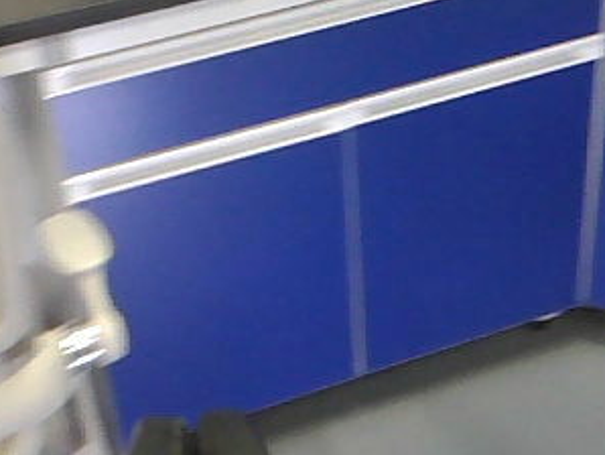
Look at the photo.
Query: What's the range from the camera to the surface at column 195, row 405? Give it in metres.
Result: 1.486 m
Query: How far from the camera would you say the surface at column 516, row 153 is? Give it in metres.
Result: 1.504 m
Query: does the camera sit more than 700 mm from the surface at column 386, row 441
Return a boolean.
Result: true
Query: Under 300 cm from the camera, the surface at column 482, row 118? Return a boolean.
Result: true
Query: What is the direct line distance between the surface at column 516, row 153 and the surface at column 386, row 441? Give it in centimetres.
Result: 47.8 cm
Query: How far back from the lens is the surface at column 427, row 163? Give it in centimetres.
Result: 144.7 cm
